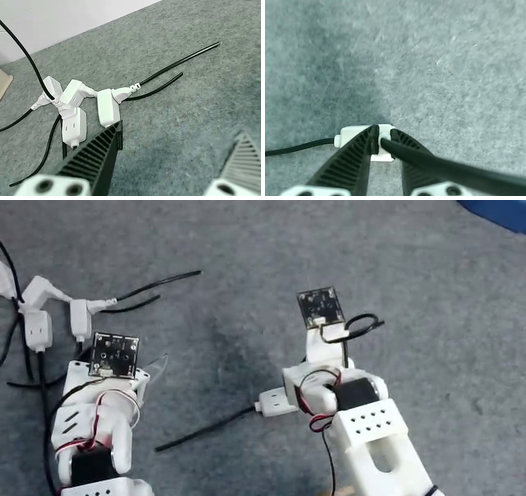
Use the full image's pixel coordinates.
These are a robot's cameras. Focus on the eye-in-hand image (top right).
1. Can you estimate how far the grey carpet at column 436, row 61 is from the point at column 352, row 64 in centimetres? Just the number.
8.5
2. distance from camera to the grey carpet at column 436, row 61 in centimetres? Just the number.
18.5
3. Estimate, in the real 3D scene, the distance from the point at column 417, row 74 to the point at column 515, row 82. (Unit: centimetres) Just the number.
9.7
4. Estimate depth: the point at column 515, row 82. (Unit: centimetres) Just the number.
18.3
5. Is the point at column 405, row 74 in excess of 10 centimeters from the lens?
yes
